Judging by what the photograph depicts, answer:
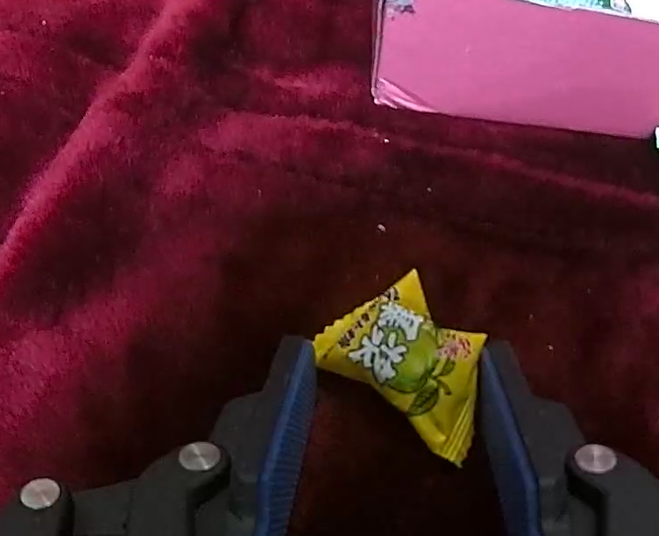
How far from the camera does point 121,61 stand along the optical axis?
159 mm

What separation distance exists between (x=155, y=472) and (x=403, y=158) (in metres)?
0.11

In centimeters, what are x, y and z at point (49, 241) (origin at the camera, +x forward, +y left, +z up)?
(12.2, 7.0, 0.5)

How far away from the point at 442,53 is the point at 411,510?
12.2 cm

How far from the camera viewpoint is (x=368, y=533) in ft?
0.33

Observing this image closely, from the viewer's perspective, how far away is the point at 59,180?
0.13 meters

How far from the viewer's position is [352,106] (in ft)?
0.54

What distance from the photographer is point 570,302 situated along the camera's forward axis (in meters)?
0.14

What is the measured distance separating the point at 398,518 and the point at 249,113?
122 millimetres

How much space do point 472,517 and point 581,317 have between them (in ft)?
0.22

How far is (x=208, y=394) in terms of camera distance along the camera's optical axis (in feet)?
0.37

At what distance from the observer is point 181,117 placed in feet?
0.50

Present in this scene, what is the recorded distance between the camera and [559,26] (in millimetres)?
131

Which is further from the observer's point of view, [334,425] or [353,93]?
[353,93]

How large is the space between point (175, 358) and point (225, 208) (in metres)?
0.05

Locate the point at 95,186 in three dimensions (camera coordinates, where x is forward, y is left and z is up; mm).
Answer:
(132, 62, 20)

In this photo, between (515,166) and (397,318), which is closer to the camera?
(397,318)

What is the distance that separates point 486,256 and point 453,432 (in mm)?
57

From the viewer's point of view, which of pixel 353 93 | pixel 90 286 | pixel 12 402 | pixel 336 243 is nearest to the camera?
pixel 12 402

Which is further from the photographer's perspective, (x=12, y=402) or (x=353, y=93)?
(x=353, y=93)

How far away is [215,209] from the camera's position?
5.64 inches

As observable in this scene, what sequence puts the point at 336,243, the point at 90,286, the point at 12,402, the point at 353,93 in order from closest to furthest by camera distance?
the point at 12,402 → the point at 90,286 → the point at 336,243 → the point at 353,93

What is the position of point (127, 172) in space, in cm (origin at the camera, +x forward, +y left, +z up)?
(13.9, 5.5, 2.5)
